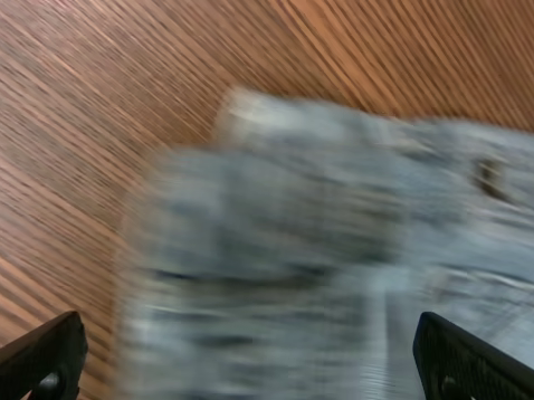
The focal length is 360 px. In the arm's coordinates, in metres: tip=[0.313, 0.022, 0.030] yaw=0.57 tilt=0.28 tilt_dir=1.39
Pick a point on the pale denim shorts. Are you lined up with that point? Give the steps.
Pale denim shorts: at (353, 219)
Where the gripper would land: (228, 263)
Gap right in the picture ≈ 0.050 m
Gap up in the picture ≈ 0.014 m
Picture right, in the arm's axes = (cos(yaw), sin(yaw)) = (cos(0.57), sin(0.57)) = (0.842, 0.540)
Picture up, in the arm's axes = (-sin(yaw), cos(yaw)) = (-0.540, 0.842)
Move = gap right × picture right + gap up × picture up = 0.050 × (0.842, 0.540) + 0.014 × (-0.540, 0.842) = (0.035, 0.039) m
Target = tip + move = (0.313, 0.022) + (0.035, 0.039) = (0.348, 0.061) m
Distance to move = √(0.035² + 0.039²) = 0.052 m
Lined up (within 0.02 m)? 0.052 ≥ 0.02, so no
